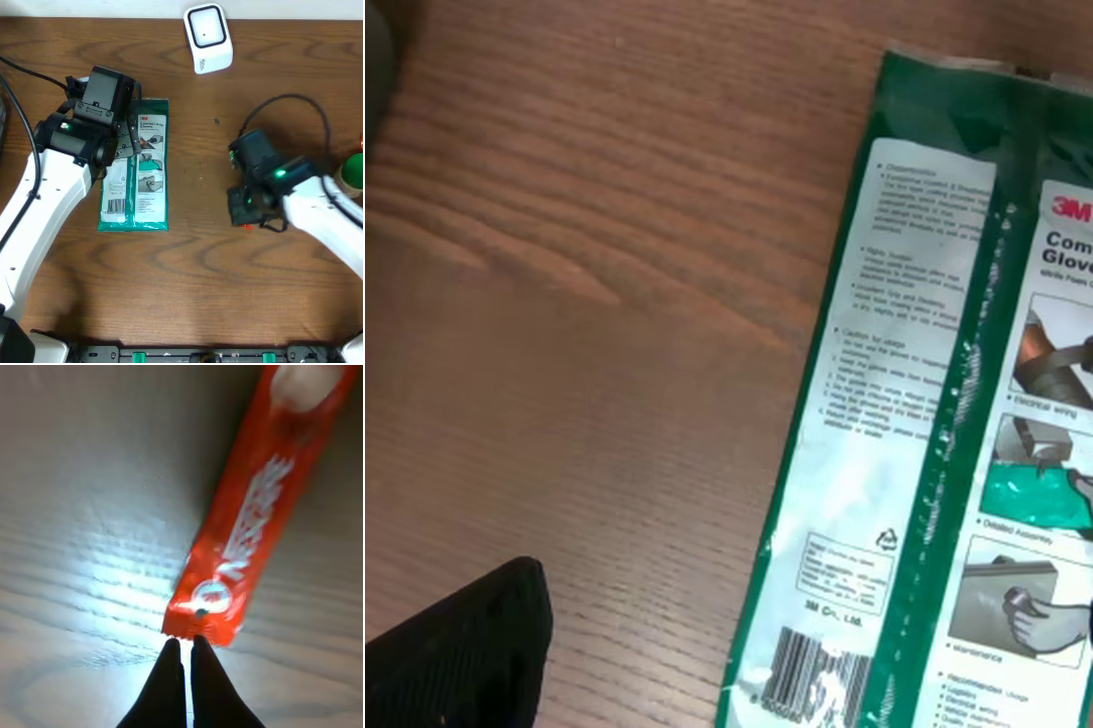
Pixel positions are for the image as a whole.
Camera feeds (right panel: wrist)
(1) Along the gripper's forward direction, how far do the fingertips have left to the glove pack near column 1013, row 303? I need it in centimeters. Answer in a sentence.
Solution: Along where the gripper points, the separation between its tips and the glove pack near column 1013, row 303 is 16.5 cm.
(2) Tell me if the tool tip is pointed at the glove pack near column 1013, row 303 with no more than 4 cm of miss. (Y/N)
Solution: N
